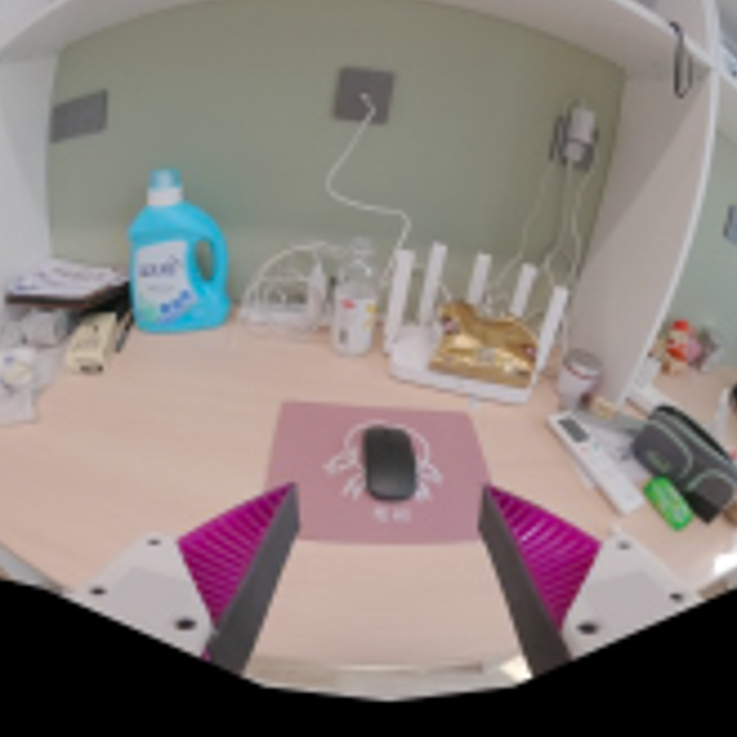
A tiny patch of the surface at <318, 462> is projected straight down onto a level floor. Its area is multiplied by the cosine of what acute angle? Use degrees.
1
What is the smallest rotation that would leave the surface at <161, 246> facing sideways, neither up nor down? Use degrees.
4
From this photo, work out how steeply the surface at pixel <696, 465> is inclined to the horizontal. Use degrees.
78
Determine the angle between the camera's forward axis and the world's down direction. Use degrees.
55
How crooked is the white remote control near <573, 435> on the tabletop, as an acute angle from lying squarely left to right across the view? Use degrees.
74
